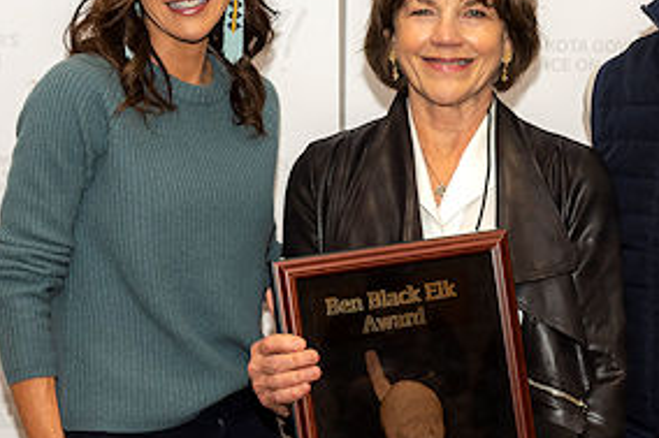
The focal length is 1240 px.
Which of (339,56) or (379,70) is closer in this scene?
(379,70)

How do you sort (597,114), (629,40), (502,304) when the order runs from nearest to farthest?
(502,304) < (597,114) < (629,40)

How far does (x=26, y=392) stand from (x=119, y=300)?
224 millimetres

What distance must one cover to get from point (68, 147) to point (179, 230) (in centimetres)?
24

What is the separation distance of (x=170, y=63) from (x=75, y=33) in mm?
182

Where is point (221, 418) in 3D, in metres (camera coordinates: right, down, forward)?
(-0.20, 0.37, 2.32)

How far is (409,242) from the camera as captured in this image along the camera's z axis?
2034mm

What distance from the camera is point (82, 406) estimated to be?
2.24 meters

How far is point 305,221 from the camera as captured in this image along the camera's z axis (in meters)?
2.18

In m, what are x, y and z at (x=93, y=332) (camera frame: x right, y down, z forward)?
(-0.42, 0.20, 2.24)

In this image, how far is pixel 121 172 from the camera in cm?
219

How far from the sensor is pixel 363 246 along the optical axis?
6.95ft

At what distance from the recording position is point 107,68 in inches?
88.0

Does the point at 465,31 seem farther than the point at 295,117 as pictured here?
No

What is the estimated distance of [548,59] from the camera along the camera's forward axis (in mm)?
3124

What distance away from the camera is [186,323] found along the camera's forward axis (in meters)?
2.26

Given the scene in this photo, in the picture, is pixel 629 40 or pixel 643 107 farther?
pixel 629 40

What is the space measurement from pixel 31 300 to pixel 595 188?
99 centimetres

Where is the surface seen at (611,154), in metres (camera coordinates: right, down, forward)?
(0.53, -0.12, 2.29)

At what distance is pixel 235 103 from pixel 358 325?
62cm

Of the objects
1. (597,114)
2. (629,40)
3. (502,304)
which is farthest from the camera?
(629,40)

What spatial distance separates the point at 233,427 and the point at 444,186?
61cm

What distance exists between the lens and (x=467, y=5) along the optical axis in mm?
2074
